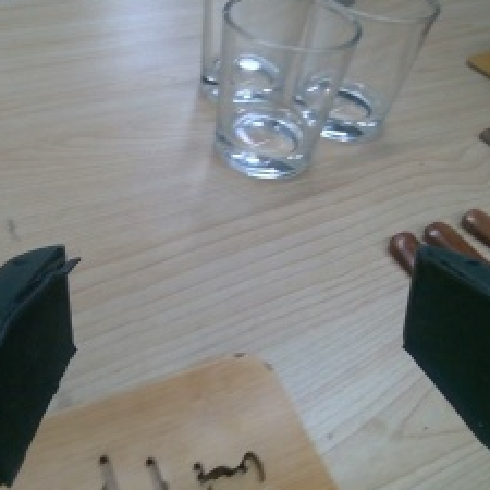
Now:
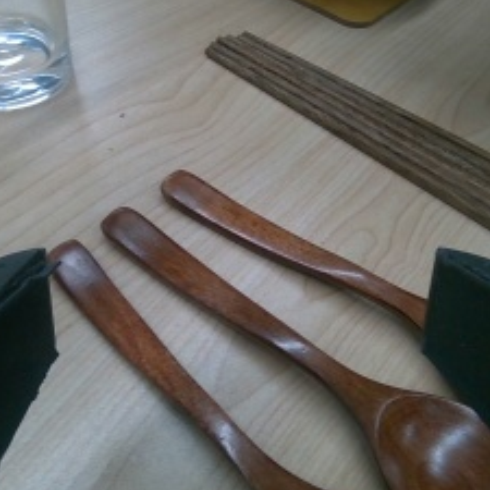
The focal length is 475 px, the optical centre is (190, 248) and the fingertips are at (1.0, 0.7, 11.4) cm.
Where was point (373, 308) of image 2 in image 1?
out of view
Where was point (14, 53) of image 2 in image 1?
[339, 103]
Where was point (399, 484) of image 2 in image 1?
out of view
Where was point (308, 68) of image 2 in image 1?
out of view
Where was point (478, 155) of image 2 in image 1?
out of view
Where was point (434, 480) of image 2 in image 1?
out of view
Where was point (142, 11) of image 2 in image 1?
[425, 95]
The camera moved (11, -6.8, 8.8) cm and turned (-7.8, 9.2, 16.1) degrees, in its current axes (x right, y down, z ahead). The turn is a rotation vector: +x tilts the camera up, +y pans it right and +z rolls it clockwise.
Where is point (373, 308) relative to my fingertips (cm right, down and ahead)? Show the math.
Match in image 1: out of view, so can't triangulate
Estimated depth: about 17.6 cm
Right of the camera = (x - centre x) * depth / focal length = (373 - 190) * 17.6 / 475 = 6.8 cm
Down from the camera = (y - centre y) * depth / focal length = (308 - 248) * 17.6 / 475 = 2.2 cm
From the fingertips = (right, down, depth) - fingertips = (6.8, 2.2, 17.6) - (1.0, 0.7, 11.4) = (5.8, 1.5, 6.2) cm
If I closed now, would that point be between the fingertips? no
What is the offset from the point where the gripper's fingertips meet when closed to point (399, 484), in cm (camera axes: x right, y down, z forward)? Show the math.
Match in image 1: out of view, so can't triangulate
Estimated depth: about 13.1 cm
Right of the camera = (x - centre x) * depth / focal length = (399 - 190) * 13.1 / 475 = 5.8 cm
Down from the camera = (y - centre y) * depth / focal length = (484 - 248) * 13.1 / 475 = 6.5 cm
From the fingertips = (right, down, depth) - fingertips = (5.8, 6.5, 13.1) - (1.0, 0.7, 11.4) = (4.8, 5.8, 1.7) cm
If I closed now, would that point be between the fingertips? no
